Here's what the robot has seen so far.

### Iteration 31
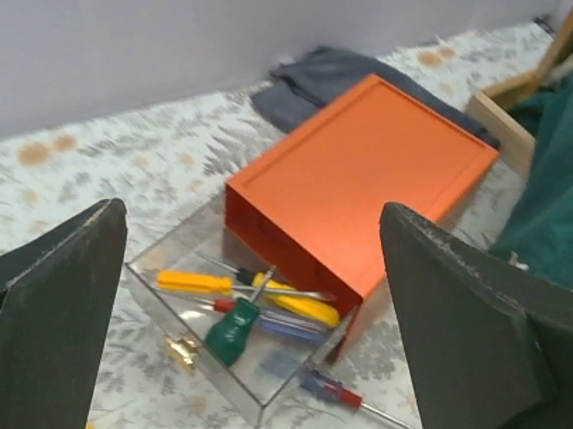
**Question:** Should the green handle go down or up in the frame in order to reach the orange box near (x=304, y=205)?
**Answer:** up

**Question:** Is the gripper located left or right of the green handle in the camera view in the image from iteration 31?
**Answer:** right

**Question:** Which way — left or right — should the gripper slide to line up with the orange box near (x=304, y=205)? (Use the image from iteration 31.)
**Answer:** right


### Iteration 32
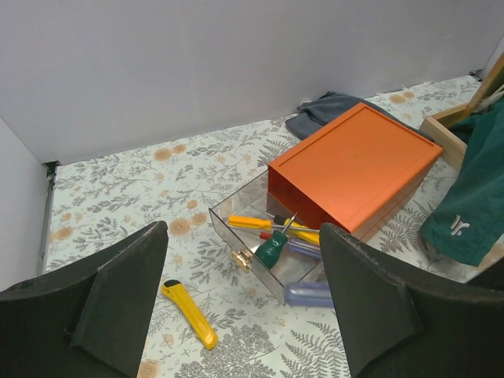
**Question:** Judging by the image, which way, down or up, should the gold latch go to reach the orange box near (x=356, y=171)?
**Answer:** up

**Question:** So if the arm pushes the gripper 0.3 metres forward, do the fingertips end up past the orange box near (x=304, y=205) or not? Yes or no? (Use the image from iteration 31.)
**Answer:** yes

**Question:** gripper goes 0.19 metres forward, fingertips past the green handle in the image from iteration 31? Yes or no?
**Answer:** yes

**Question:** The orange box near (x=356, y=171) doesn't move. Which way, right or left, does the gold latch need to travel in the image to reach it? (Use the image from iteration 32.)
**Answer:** right

